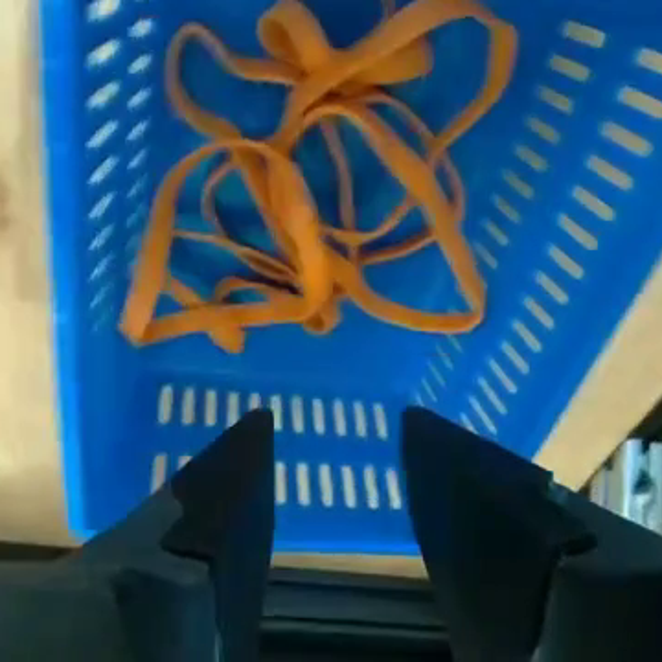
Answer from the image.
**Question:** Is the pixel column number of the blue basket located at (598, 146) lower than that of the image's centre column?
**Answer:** no

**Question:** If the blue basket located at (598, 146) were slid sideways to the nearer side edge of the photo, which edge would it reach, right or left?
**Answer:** right

